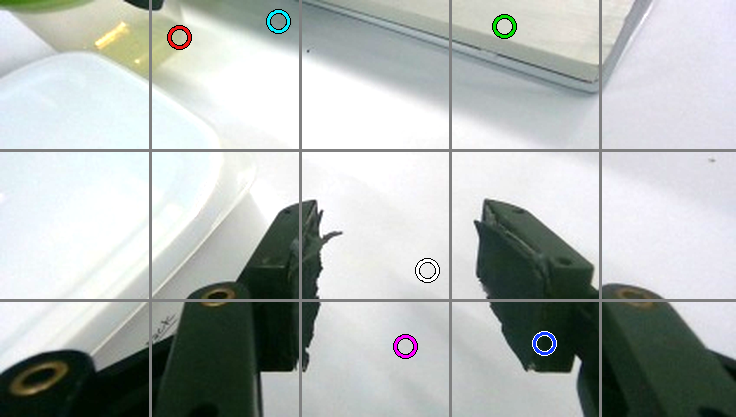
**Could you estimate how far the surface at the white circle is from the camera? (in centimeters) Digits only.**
15.1

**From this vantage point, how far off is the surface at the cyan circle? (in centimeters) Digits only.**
26.0

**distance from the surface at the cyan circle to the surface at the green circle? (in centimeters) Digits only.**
15.1

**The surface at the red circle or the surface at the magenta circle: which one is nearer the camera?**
surface at the magenta circle

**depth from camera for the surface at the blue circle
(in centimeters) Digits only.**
7.3

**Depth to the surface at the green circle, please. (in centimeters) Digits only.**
20.0

